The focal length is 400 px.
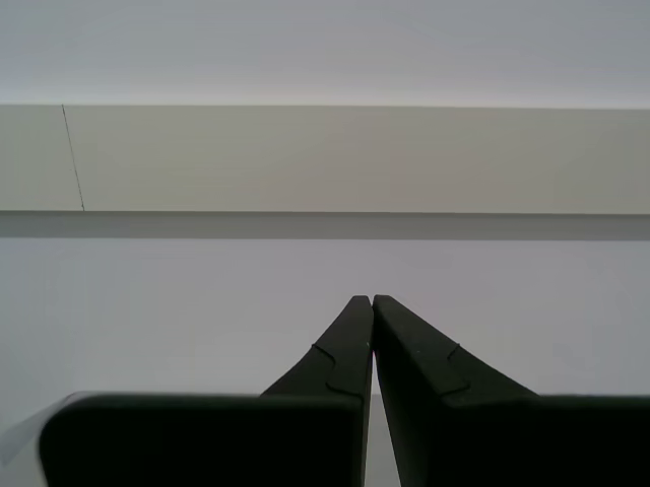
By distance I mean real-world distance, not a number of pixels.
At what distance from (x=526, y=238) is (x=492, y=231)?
0.148 feet

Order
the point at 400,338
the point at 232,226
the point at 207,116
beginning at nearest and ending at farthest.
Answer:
the point at 400,338
the point at 207,116
the point at 232,226

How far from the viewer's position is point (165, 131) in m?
0.415

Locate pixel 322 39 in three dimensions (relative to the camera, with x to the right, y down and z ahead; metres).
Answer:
(-0.012, -0.217, 0.413)

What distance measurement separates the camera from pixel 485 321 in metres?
0.521

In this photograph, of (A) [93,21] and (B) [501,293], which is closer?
(A) [93,21]

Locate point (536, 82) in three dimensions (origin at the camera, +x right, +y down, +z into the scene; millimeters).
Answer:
(217, -176, 422)

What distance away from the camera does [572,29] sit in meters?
0.408

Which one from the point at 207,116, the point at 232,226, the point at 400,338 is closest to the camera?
the point at 400,338

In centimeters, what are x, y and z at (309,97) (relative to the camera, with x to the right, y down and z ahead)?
(-2.6, -16.1, 43.1)

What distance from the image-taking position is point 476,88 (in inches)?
16.74

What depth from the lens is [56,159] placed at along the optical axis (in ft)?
1.411

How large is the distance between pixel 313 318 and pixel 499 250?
0.823 ft

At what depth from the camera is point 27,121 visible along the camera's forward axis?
41.1 cm

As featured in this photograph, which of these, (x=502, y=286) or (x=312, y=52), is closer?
(x=312, y=52)

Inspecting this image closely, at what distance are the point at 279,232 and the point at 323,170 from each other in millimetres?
105

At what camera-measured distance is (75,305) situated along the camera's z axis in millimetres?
520

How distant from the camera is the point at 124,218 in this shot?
1.611 feet

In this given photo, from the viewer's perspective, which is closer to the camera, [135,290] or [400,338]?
[400,338]

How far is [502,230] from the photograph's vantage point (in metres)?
0.491

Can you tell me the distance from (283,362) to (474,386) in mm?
506

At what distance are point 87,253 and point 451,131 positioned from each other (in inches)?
18.18

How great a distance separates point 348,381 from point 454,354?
0.022 m
